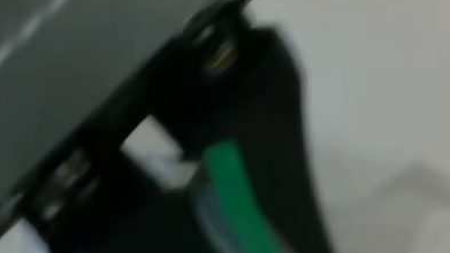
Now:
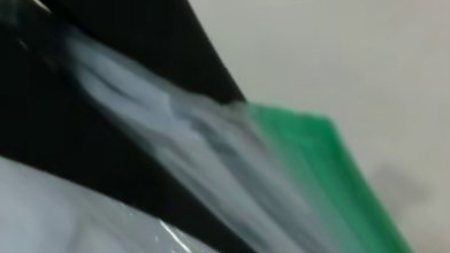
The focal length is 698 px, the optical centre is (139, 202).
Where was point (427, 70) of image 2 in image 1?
out of view
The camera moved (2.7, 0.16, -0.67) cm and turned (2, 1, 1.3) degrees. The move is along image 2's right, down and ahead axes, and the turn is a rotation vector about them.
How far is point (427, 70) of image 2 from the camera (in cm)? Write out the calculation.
In image 1: out of view, so can't triangulate
Depth ~ 32.4 cm
